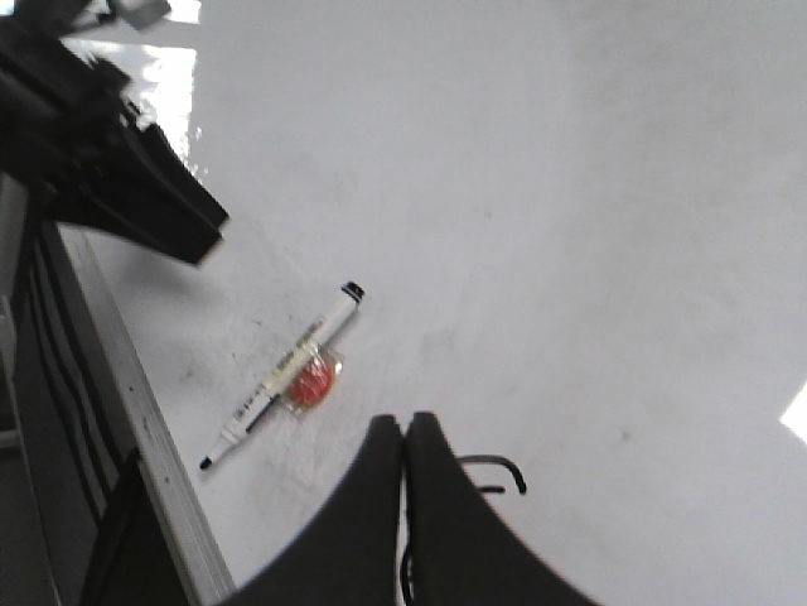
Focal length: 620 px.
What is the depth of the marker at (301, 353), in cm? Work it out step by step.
True size ≈ 14.1 cm
Edge pixels: (202, 468), (360, 286)
Size in the image = √((360 − 202)² + (468 − 286)²) = 241 px
Distance from the camera = focal length × true size / size in the image = 620 × 14.1 / 241 = 36.3 cm
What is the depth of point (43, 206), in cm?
28.2
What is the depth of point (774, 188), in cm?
34.7
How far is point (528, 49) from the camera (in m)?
0.464
